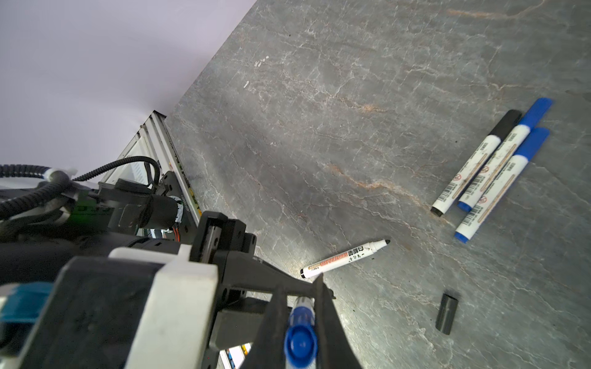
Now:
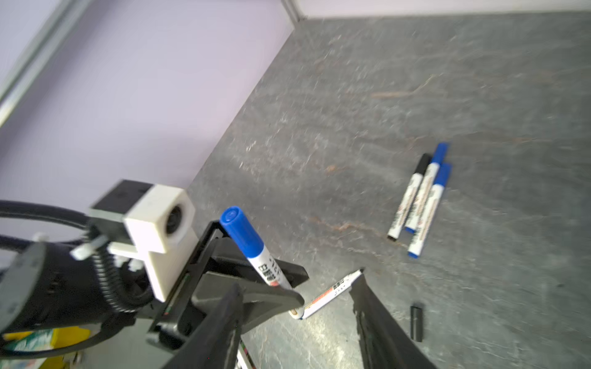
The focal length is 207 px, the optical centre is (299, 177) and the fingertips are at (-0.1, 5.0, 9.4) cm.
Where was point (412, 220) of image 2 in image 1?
[472, 196]
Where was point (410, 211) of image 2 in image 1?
[471, 183]
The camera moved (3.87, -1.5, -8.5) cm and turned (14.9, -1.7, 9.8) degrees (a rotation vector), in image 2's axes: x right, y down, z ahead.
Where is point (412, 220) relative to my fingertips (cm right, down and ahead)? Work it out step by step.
In image 1: (472, 196)
Lens distortion: small
With the camera's turn undone = (472, 196) rotated by (-14.9, 1.7, -9.8) degrees = (496, 221)
Disparity in x = 496 − 412 = 84 px
Pixels from centre = 496 − 299 = 197 px
Depth = (focal length × move right − pixels from centre × move ahead) ÷ disparity = (207 × 3.87 − 197 × (-8.5)) ÷ 84 = (801.09 − (-1674.5)) ÷ 84 = 2475.59 ÷ 84 = 29.5 cm
Right of the camera ≈ 16.2 cm
Down from the camera ≈ 5.7 cm
Offset = (right, down, depth) − fingertips = (16.2, 5.7, 29.5) − (-0.1, 5.0, 9.4) = (16.3, 0.7, 20.1) cm
If I closed now, would that point be between the fingertips? no
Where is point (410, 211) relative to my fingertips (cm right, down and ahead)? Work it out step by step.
In image 1: (471, 183)
Lens distortion: small
With the camera's turn undone = (471, 183) rotated by (-14.9, 1.7, -9.8) degrees = (489, 207)
Disparity in x = 489 − 410 = 79 px
Pixels from centre = 489 − 299 = 190 px
Depth = (focal length × move right − pixels from centre × move ahead) ÷ disparity = (207 × 3.87 − 190 × (-8.5)) ÷ 79 = (801.09 − (-1615)) ÷ 79 = 2416.09 ÷ 79 = 30.6 cm
Right of the camera ≈ 16.4 cm
Down from the camera ≈ 4.7 cm
Offset = (right, down, depth) − fingertips = (16.4, 4.7, 30.6) − (-0.1, 5.0, 9.4) = (16.5, -0.3, 21.2) cm
If I closed now, would that point be between the fingertips? no
